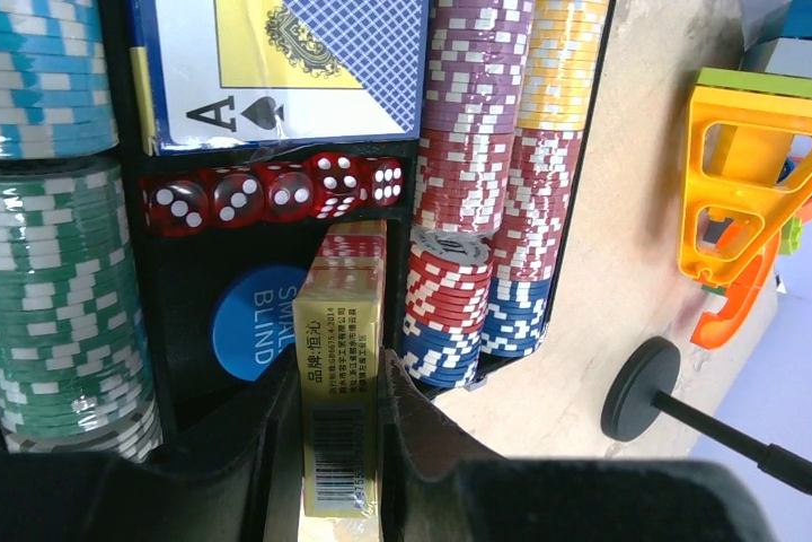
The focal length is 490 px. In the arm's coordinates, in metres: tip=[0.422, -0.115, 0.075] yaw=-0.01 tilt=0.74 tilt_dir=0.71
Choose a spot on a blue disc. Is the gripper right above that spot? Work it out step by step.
Blue disc: pixel (252, 330)
Spot straight below the gripper: (270, 298)
Error right in the picture: about -0.008 m
Error up in the picture: about -0.011 m
Picture right, in the arm's axes = (cos(yaw), sin(yaw)) = (cos(-0.01), sin(-0.01)) = (1.000, -0.010)
Picture up, in the arm's axes = (-sin(yaw), cos(yaw)) = (0.010, 1.000)
Move = error right * picture right + error up * picture up = -0.008 * (1.000, -0.010) + (-0.011) * (0.010, 1.000) = (-0.008, -0.011) m
Goal = tip + move = (0.422, -0.115) + (-0.008, -0.011) = (0.414, -0.126) m
Distance to move = sqrt((-0.008)^2 + (-0.011)^2) = 0.014 m
Lined up (within 0.02 m)? 0.014 < 0.02, so yes
